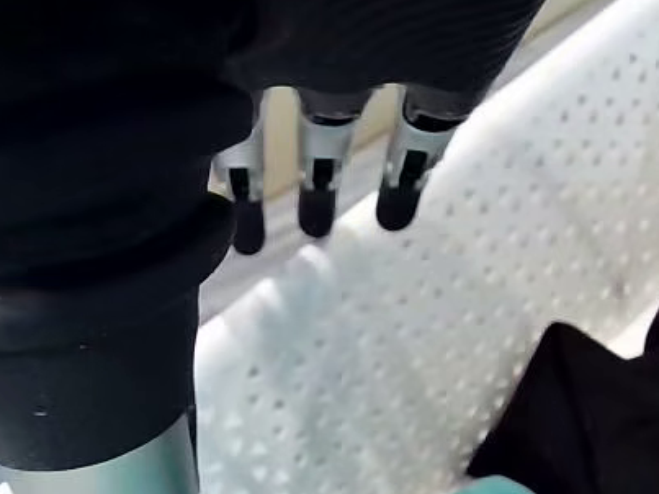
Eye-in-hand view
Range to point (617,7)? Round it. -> Roughly 20 centimeters.
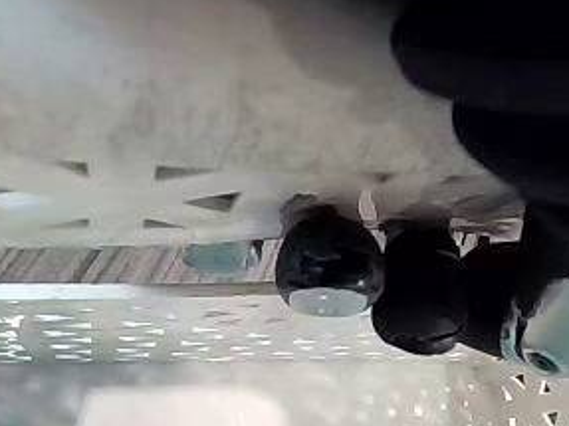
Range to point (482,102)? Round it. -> Roughly 5 centimeters.
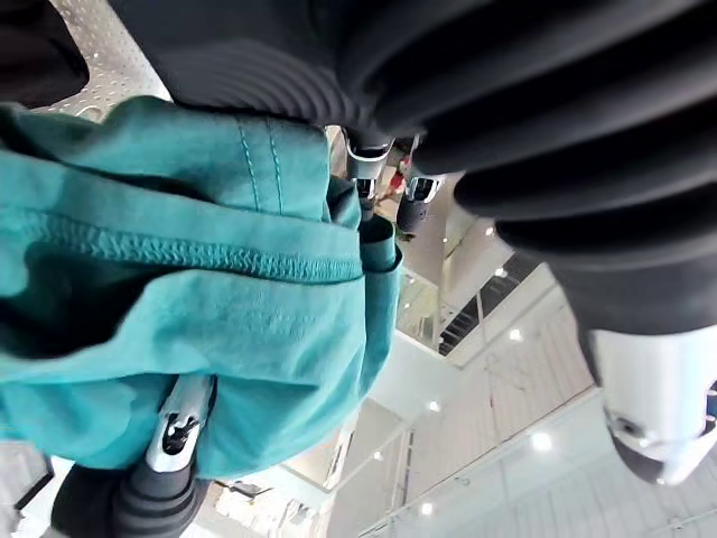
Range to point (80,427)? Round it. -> Roughly 10 centimeters.
